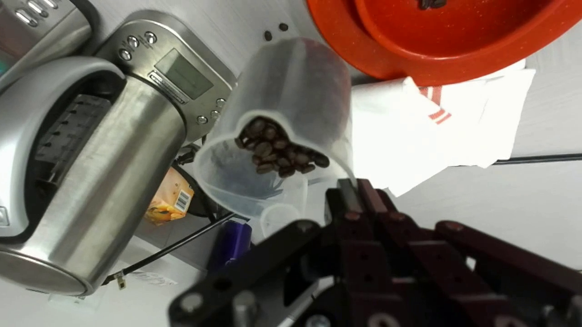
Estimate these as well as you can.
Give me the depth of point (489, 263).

Depth: 106mm.

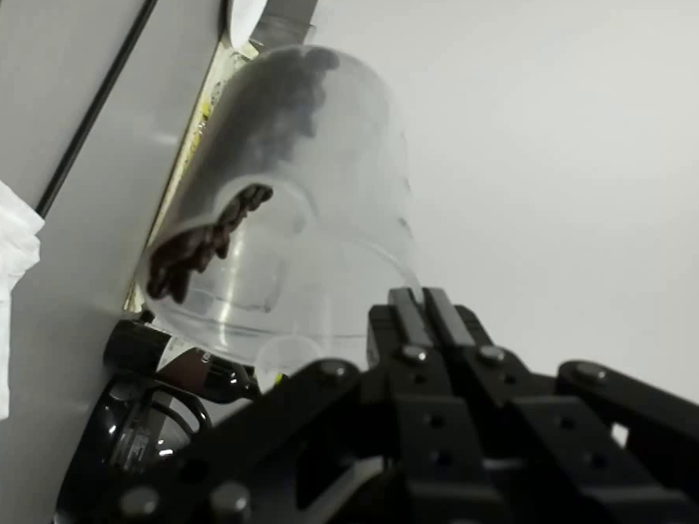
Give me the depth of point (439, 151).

Depth: 1183mm.

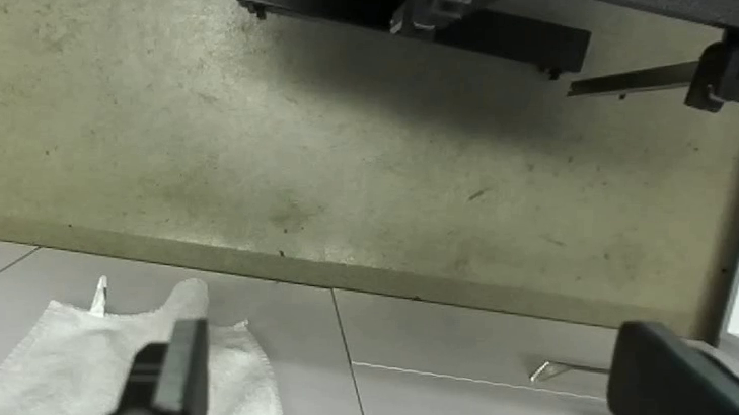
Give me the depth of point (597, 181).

Depth: 1553mm.

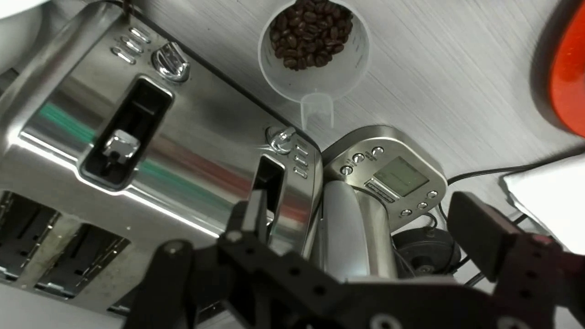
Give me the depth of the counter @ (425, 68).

Depth: 335mm.

